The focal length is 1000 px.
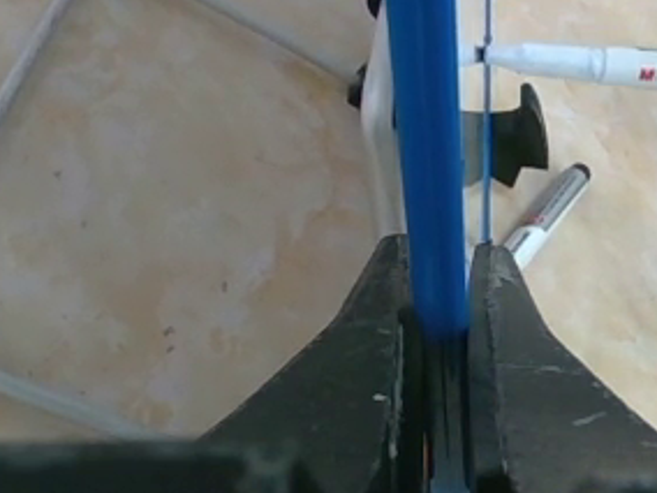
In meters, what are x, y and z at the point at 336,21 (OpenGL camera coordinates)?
(0.003, 0.082, -0.359)

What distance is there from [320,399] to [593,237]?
301mm

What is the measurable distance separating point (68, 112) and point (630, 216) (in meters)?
0.226

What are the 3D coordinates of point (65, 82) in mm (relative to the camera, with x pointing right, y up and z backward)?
(-71, 45, -280)

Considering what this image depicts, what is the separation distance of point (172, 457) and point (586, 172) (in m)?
0.364

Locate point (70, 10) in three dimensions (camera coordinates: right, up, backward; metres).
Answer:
(-0.074, 0.069, -0.295)

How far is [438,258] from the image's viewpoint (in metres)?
0.100

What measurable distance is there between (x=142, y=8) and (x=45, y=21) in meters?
0.036

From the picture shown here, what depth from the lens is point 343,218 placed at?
1.009 ft

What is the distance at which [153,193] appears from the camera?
0.905 feet

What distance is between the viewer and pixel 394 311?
0.106 meters

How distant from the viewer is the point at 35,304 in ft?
0.791

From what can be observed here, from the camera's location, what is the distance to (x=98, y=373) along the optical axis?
240 millimetres

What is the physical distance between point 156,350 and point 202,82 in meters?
0.094

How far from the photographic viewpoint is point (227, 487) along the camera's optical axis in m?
0.037

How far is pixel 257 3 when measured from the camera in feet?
1.122

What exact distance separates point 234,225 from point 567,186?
147mm

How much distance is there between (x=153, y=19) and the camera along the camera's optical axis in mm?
310
